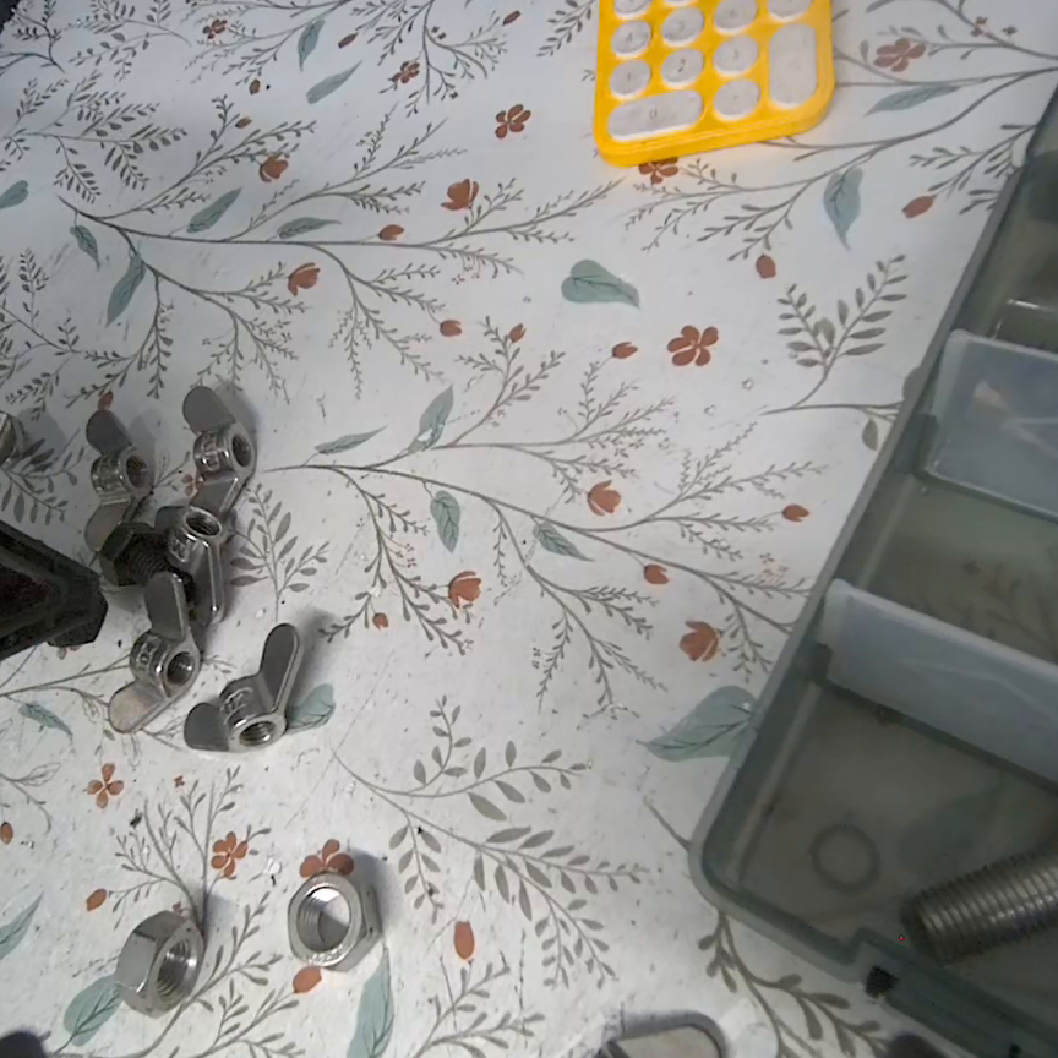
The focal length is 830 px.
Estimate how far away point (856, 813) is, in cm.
21.2
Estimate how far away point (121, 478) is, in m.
0.324
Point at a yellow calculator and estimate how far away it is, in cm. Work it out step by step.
Location: (713, 72)
Edges: (601, 28), (830, 28)
Apparent size = 830 - 601 = 229 px
Real size ≈ 8.6 cm
Depth = focal length · real size / apparent size = 830 · 8.6 / 229 = 31.2 cm
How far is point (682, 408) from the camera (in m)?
0.274
